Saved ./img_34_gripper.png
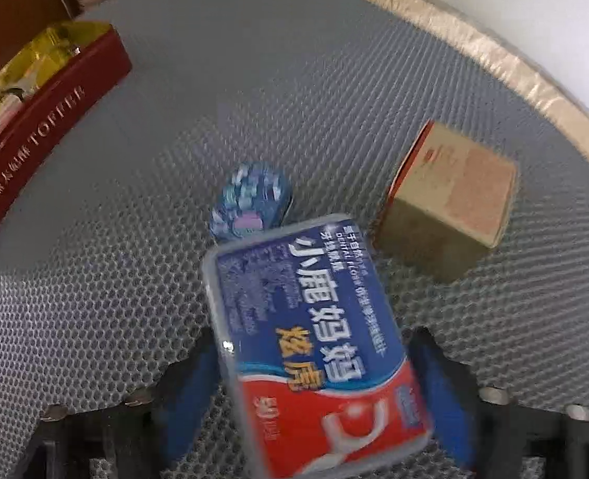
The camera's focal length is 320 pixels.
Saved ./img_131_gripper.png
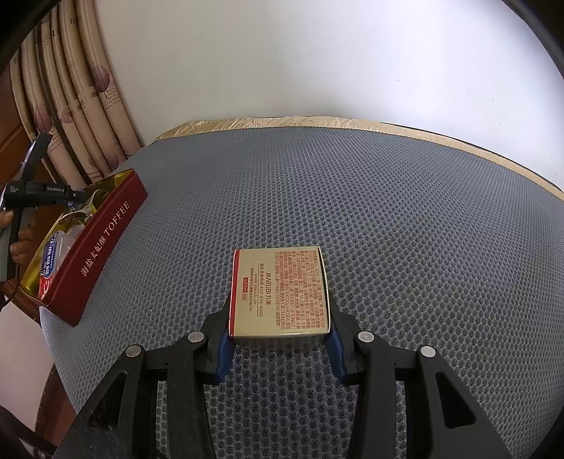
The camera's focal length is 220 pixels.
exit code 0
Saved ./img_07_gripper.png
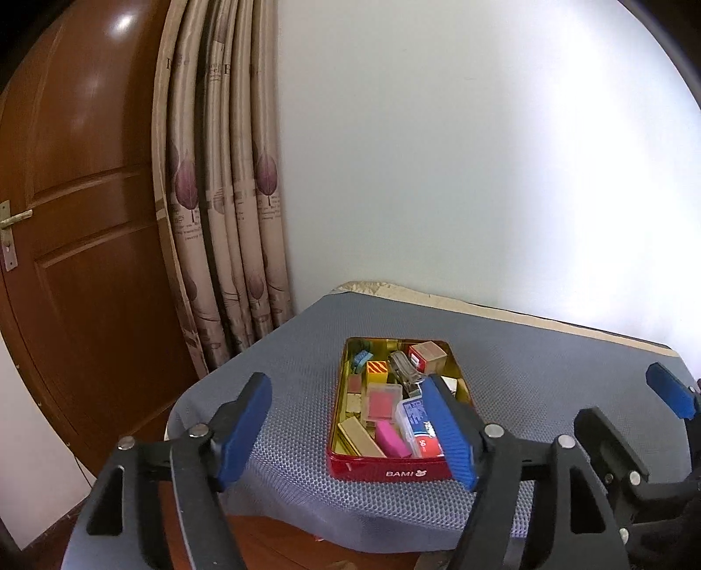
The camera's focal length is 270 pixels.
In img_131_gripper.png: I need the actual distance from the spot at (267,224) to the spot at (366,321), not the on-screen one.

Straight line: 5 in.

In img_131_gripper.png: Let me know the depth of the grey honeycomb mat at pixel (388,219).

Somewhere near 7 in.

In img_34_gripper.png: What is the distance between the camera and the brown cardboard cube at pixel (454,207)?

Somewhere near 4 in.

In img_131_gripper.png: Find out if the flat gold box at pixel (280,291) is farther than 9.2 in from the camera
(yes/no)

no

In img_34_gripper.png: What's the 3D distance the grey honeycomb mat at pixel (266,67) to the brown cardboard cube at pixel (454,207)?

Close to 7 in.

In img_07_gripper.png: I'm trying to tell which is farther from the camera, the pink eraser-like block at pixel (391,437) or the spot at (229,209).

Looks like the spot at (229,209).

